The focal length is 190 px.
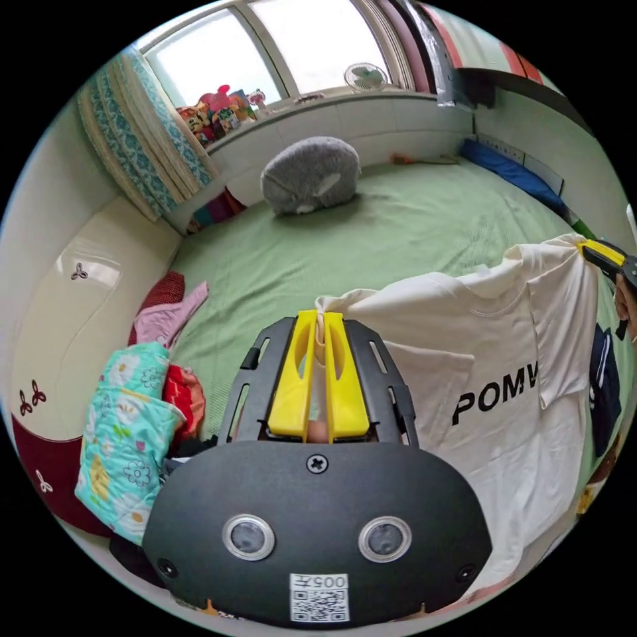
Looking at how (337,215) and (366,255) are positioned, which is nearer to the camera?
(366,255)

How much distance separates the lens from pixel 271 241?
591mm

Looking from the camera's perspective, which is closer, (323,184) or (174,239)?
(323,184)

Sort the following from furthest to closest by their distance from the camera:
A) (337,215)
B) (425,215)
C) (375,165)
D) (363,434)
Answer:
(375,165), (337,215), (425,215), (363,434)

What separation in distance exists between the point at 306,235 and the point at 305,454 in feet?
1.964

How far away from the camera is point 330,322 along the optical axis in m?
0.115

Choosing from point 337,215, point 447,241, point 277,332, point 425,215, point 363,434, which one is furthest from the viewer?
point 337,215

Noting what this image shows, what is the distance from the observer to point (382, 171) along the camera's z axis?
69.6 centimetres

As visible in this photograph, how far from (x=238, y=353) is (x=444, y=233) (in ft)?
2.027

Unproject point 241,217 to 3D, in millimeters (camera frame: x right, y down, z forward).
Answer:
(-396, -521, 792)

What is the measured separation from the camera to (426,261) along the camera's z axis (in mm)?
381

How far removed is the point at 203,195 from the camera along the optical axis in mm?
726

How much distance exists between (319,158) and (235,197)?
0.575 metres

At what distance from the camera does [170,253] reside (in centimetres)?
76.8

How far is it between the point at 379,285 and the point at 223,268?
1.756 ft

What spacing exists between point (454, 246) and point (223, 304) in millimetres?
654

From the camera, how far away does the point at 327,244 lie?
505mm

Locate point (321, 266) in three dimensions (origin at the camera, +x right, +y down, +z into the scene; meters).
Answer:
(0.000, -0.144, 0.461)

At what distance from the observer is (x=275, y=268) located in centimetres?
50.8

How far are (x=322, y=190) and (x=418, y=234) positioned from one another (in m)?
0.363

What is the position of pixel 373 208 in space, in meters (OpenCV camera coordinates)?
(0.179, -0.390, 0.550)

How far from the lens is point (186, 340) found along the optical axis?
47.6 centimetres

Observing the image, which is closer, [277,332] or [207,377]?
[277,332]
